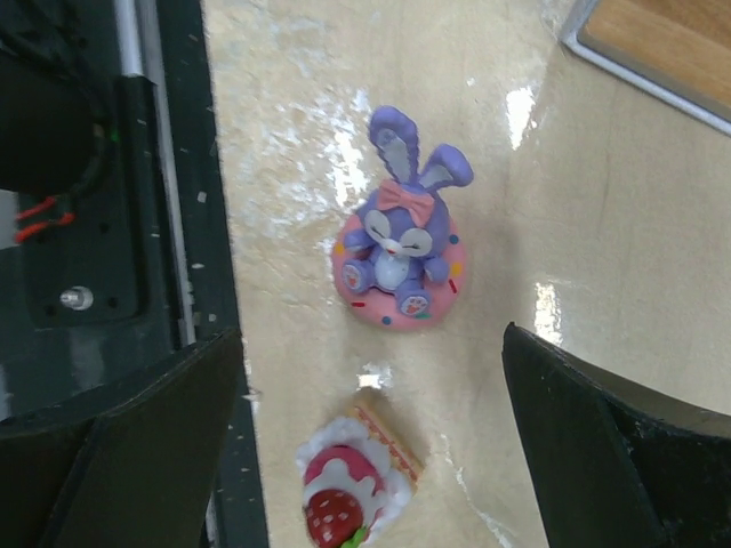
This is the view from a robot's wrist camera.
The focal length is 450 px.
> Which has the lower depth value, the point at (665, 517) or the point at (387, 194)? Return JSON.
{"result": "point at (665, 517)"}
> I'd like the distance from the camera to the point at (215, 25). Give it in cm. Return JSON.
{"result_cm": 23.8}
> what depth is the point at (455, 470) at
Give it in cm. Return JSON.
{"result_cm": 21.9}
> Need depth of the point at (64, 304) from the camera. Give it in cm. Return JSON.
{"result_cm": 24.4}
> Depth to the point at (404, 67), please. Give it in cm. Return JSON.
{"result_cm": 21.9}
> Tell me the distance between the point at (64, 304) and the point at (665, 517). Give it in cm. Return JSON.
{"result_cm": 27.8}
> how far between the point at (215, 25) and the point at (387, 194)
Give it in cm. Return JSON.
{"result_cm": 15.6}
